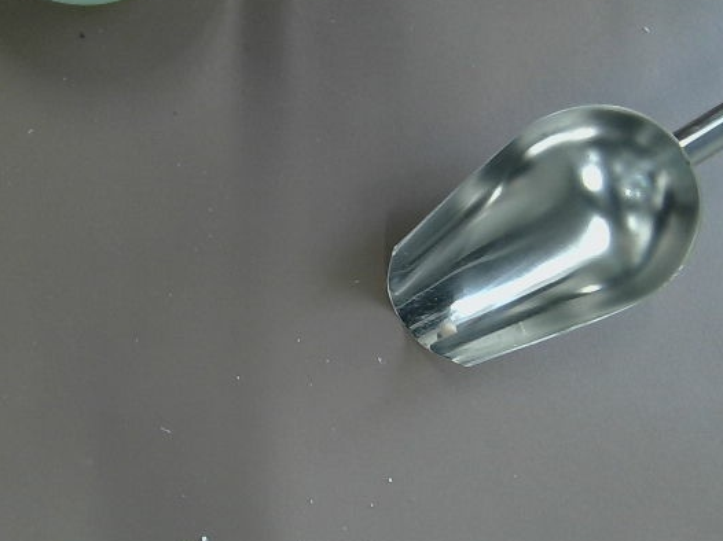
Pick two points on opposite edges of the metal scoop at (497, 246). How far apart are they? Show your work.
True span ≈ 15.0 cm
Endpoints: (388, 288), (692, 172)
Span in pixels = sqrt((692 - 388)^2 + (288 - 172)^2) = 325 px
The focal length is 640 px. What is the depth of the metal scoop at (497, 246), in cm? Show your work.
Distance from the camera = focal length * true span / span in pixels = 640 * 15.0 / 325 = 29.5 cm
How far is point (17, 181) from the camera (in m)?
0.34
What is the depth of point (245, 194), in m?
0.34
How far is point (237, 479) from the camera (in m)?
0.34
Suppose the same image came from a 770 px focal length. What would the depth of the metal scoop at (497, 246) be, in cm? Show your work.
Distance from the camera = focal length * true span / span in pixels = 770 * 15.0 / 325 = 35.5 cm
